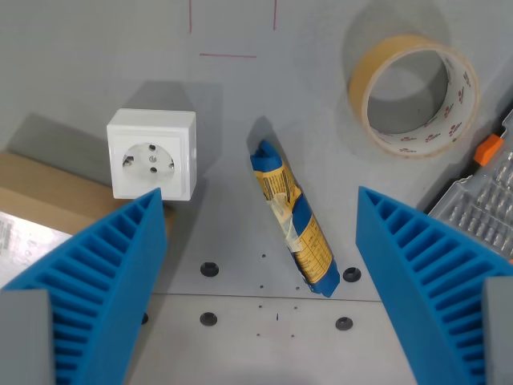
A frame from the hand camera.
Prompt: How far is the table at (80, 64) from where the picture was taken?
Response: Roughly 38.5 centimetres

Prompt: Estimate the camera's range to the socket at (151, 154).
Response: Roughly 38.7 centimetres

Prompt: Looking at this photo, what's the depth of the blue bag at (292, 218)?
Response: Roughly 41.5 centimetres

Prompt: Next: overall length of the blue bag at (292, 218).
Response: Roughly 15.7 centimetres

